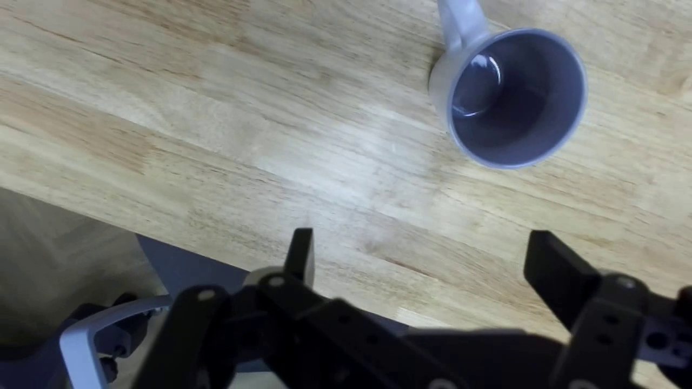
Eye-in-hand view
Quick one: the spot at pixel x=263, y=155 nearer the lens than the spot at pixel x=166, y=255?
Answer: yep
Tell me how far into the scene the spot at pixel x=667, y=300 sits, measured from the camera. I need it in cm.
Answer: 11.5
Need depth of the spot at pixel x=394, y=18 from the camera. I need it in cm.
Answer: 34.5
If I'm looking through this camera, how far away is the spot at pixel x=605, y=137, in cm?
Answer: 37.6
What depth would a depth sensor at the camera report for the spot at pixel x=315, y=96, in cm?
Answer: 37.3
